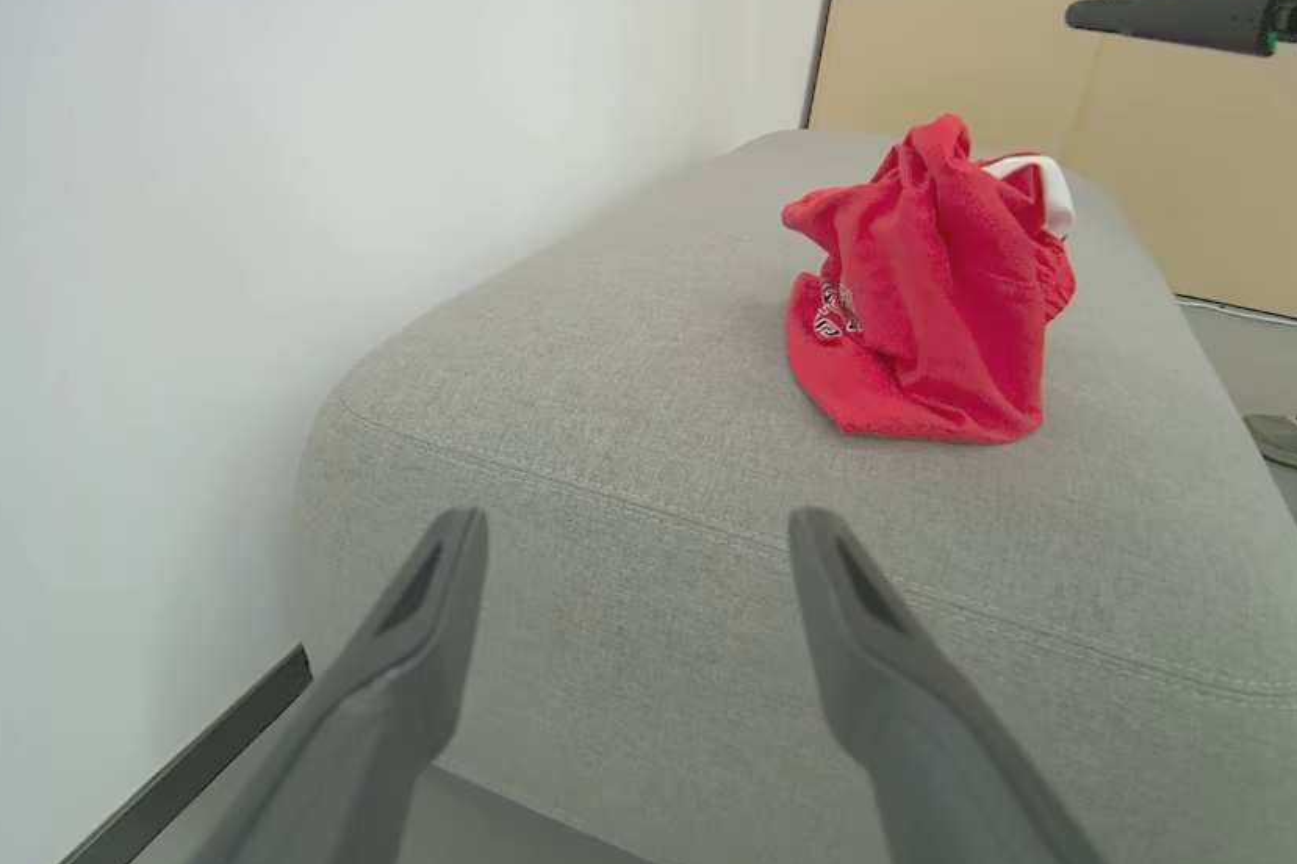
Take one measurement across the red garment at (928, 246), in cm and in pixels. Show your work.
Physical size ≈ 13.9 cm
Endpoints: (925, 126), (933, 439)
Apparent size = √((933 - 925)² + (439 - 126)²) = 313 px
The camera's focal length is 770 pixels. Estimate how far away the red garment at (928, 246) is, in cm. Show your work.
Distance from the camera = focal length × physical size / apparent size = 770 × 13.9 / 313 = 34.2 cm
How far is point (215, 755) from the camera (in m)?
0.547
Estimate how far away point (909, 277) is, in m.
0.343
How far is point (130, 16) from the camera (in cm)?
34.9
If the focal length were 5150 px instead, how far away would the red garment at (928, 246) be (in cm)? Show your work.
Distance from the camera = focal length × physical size / apparent size = 5150 × 13.9 / 313 = 228.7 cm
